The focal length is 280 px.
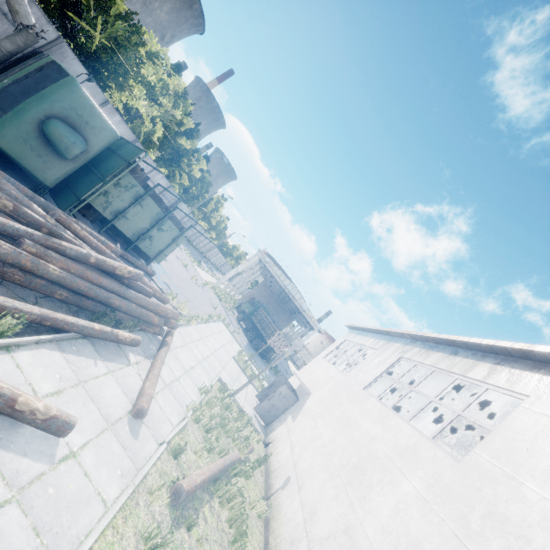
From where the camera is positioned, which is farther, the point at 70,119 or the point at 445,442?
the point at 445,442

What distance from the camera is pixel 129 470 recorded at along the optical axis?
495 cm

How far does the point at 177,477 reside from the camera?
5.68 metres

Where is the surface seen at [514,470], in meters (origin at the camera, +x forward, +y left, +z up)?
(4.72, -4.11, -3.35)

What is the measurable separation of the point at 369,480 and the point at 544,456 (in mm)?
3613

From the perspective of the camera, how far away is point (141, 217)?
12828mm

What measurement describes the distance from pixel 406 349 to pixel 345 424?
13.6 feet

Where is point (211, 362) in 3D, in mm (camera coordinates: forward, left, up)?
(13914, 3196, -4413)

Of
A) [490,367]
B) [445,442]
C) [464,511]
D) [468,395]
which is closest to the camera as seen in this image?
[464,511]

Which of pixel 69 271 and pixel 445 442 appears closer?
pixel 69 271

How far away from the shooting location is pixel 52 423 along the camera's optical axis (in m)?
3.98

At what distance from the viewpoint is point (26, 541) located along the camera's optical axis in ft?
10.0

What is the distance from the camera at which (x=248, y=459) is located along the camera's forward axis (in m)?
9.95

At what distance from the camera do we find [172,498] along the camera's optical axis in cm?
534

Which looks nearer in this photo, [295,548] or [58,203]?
[295,548]

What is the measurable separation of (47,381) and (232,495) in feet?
16.9

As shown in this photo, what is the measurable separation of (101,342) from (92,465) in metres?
3.08

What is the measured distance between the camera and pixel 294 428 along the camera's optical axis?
12.1m

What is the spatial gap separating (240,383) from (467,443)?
14523 millimetres

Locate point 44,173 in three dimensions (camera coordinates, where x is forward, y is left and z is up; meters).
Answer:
(8.12, 6.81, 3.01)

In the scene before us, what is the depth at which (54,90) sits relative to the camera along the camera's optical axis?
7.54 meters

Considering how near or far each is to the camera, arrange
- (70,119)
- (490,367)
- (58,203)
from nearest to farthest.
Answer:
(490,367) → (70,119) → (58,203)

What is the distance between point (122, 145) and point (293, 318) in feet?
164
